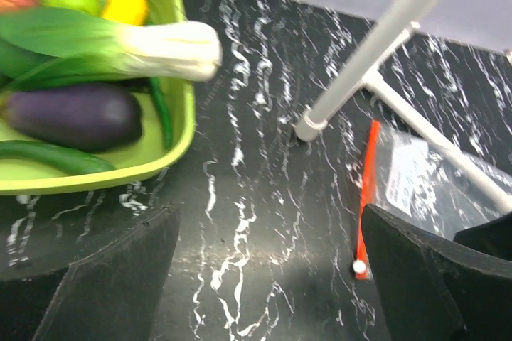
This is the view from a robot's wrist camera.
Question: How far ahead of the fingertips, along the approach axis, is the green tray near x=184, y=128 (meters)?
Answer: 0.163 m

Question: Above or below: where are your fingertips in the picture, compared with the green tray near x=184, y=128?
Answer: below

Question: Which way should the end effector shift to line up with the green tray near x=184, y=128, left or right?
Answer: left

